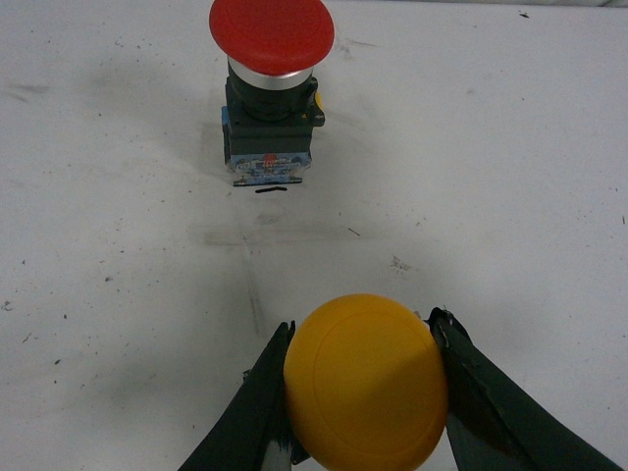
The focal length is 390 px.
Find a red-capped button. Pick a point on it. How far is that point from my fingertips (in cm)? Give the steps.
Where the fingertips would meet: pixel (345, 328), depth ≈ 10.0 cm
Red-capped button: pixel (276, 36), depth ≈ 12.0 cm
Ahead = object depth − fingertip depth = 12.0 − 10.0 = 2.0 cm
Right of the fingertips ≈ -2.0 cm
Down from the fingertips ≈ -8.5 cm
Distance = √(ahead² + right² + down²) = √(2.0² + (-2.0)² + (-8.5)²) = 9.0 cm
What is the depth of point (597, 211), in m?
0.21
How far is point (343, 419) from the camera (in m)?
0.08
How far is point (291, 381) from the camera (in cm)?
7.9
